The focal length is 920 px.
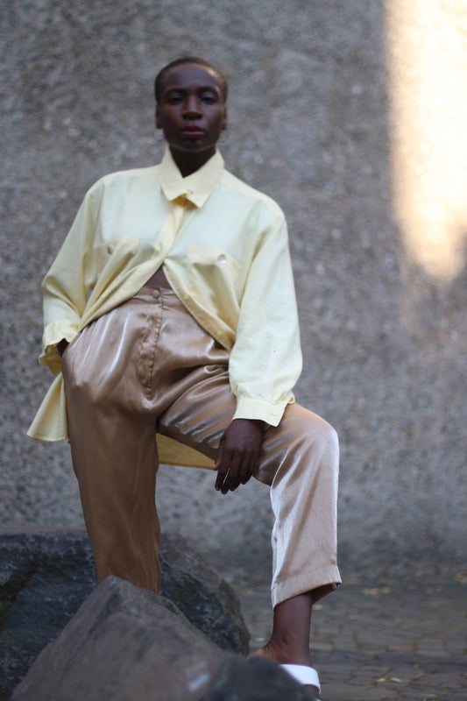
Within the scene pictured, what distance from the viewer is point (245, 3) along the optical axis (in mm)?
5133

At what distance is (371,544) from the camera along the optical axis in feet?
17.0

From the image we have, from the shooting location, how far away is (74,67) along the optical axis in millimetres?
5016

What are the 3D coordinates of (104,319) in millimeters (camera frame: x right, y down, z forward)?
(-381, -92, 2711)

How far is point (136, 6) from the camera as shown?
505cm

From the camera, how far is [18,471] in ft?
16.3

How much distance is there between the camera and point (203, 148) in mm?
2797

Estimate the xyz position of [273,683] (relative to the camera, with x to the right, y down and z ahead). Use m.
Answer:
(0.06, 0.53, 1.47)

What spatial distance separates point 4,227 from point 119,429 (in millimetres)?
2679

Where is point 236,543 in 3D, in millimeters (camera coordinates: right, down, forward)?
(15, 1071, 5078)

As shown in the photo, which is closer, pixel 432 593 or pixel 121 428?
pixel 121 428

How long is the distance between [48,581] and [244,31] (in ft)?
10.7

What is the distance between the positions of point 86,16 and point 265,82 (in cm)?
105

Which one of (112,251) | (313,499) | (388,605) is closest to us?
(313,499)

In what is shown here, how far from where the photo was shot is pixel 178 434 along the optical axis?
2.63 metres

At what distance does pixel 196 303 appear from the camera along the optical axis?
266 cm

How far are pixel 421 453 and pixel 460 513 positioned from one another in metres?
0.44

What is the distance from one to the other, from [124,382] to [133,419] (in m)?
0.12

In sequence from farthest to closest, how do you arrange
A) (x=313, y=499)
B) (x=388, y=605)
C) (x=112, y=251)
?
1. (x=388, y=605)
2. (x=112, y=251)
3. (x=313, y=499)

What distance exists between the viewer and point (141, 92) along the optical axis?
199 inches

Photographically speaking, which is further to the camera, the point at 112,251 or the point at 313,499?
the point at 112,251

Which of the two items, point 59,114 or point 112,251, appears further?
point 59,114

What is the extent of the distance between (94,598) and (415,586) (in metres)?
3.33
